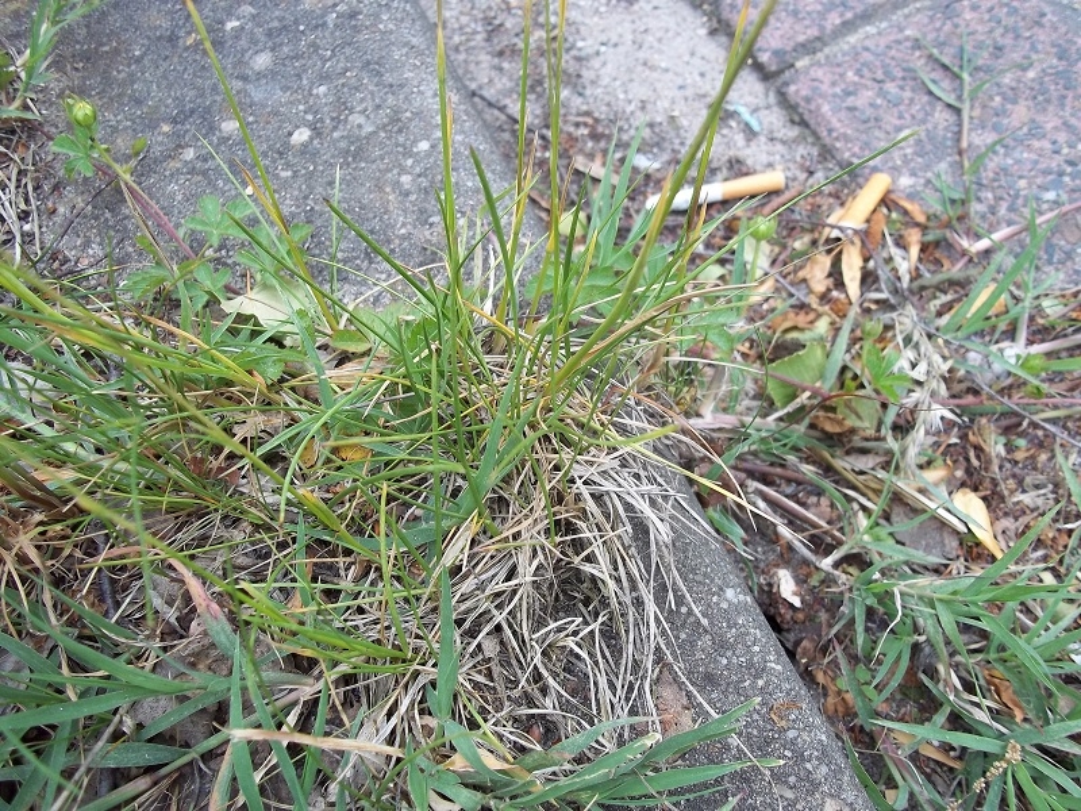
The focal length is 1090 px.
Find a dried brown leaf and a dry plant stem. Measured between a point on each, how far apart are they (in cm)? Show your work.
Dried brown leaf: at (977, 519), depth ≈ 35.8 cm
Dry plant stem: at (795, 510), depth ≈ 35.7 cm
Gap across the image ≈ 6.1 cm
Depth gap = 35.8 - 35.7 = 0.1 cm
Straight-line distance = sqrt(gap across the image^2 + depth gap^2) = sqrt(6.1^2 + 0.1^2) = 6.1 cm
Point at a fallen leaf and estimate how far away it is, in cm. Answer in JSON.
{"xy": [208, 612], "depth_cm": 27.3}
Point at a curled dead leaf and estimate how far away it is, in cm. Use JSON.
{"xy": [926, 749], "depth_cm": 32.8}
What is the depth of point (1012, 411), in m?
0.37
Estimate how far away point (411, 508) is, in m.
0.30
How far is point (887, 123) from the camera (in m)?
0.42
